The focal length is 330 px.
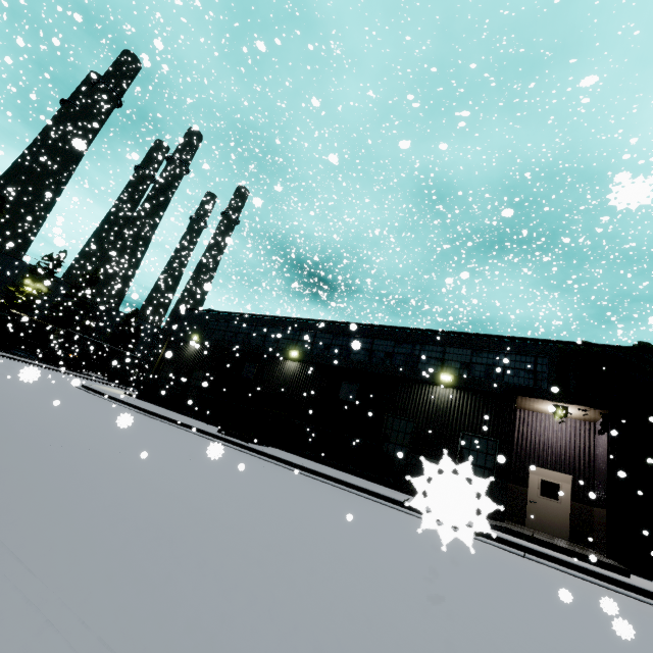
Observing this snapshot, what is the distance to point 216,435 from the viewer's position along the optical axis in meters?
14.9

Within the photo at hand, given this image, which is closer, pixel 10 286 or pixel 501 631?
pixel 501 631

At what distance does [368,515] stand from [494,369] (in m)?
10.0

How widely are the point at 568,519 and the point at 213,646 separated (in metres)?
16.6

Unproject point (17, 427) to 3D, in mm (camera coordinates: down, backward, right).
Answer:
(1884, -6121, -5786)

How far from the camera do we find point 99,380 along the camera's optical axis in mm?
43938

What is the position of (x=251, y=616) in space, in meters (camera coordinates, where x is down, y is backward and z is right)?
(2.19, -2.47, -0.57)

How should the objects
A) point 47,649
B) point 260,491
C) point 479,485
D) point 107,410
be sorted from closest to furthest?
1. point 479,485
2. point 47,649
3. point 260,491
4. point 107,410

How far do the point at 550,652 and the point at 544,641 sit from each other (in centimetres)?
27

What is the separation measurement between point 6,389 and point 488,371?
18558 millimetres

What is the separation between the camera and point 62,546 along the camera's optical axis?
2.62 metres

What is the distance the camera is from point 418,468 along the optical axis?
47.9ft

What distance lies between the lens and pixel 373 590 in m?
3.63

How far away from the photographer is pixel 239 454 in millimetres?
12539

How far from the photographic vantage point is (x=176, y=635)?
2029mm

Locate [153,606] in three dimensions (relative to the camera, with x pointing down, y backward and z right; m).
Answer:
(1.93, -2.24, -1.19)

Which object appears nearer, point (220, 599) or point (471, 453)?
point (220, 599)

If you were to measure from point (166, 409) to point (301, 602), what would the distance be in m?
23.3

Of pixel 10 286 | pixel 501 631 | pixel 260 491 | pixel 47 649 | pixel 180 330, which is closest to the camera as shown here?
pixel 47 649

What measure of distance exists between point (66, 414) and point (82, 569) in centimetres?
897

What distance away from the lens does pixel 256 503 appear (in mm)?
5910

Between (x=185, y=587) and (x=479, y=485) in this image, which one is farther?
(x=185, y=587)

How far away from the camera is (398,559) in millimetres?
5141
